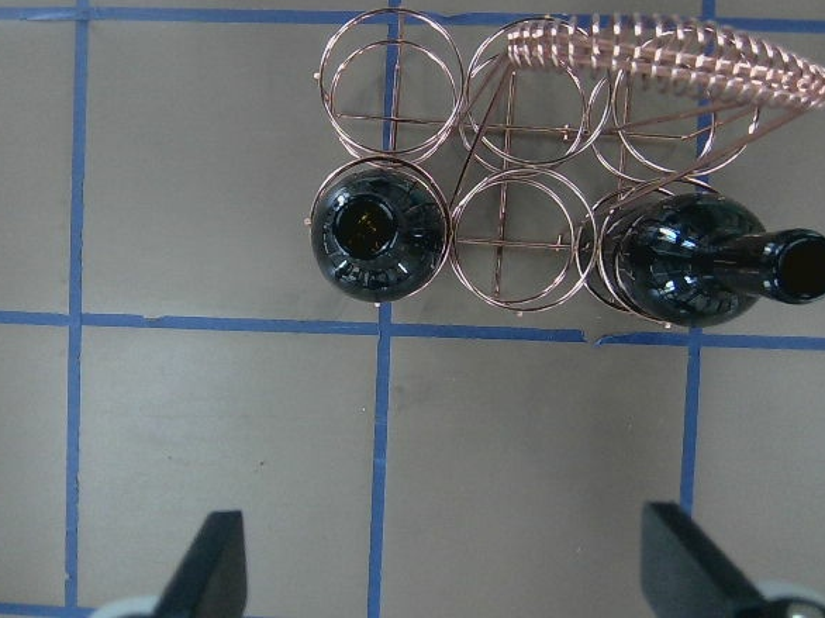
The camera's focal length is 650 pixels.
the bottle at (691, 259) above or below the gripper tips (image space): above
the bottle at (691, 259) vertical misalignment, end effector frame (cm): 5.4 up
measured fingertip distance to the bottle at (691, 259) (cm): 21.7
